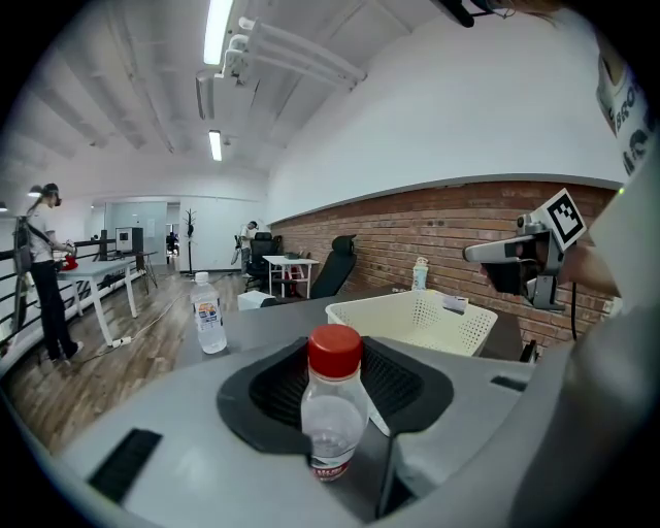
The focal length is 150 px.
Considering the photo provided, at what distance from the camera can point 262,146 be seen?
297.4 centimetres

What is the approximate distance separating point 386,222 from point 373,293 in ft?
2.073

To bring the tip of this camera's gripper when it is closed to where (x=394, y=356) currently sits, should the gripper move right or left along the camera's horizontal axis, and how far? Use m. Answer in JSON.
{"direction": "right", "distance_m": 0.023}

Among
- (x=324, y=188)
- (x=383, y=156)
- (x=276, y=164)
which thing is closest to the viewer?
(x=383, y=156)

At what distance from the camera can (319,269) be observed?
82.59 inches

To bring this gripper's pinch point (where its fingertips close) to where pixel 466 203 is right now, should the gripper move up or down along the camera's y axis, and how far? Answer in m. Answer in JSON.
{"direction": "up", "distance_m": 0.393}

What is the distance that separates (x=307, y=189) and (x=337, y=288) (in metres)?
1.554

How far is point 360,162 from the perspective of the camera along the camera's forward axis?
121.8cm

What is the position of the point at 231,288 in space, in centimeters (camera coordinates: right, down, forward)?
(-202.4, 53.4, 284.8)

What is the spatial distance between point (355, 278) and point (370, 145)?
1214 millimetres

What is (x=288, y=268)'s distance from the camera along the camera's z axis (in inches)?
76.08

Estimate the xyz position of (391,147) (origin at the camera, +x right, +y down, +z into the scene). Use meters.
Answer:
(0.442, -0.836, 0.949)

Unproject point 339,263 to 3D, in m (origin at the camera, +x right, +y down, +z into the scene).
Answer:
(0.075, 0.011, 1.304)

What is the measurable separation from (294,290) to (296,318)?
7.545ft

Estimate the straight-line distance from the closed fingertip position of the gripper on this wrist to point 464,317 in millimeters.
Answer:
439

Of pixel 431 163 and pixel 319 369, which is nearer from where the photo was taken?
pixel 319 369

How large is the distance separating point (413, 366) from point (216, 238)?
16.267 ft

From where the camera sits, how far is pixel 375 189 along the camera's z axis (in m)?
1.102

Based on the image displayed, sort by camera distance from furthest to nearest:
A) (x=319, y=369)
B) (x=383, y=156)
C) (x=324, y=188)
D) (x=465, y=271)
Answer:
(x=324, y=188), (x=383, y=156), (x=465, y=271), (x=319, y=369)

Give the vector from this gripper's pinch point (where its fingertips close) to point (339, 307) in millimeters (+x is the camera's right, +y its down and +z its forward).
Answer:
(12, 50, 232)

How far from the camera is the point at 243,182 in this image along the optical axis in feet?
12.871

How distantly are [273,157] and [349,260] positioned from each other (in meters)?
3.861

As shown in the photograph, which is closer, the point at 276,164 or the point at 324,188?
the point at 324,188

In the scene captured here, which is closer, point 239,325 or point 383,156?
point 239,325

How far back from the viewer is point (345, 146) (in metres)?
1.356

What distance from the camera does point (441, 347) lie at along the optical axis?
1.210 feet

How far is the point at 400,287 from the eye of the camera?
3.263 ft
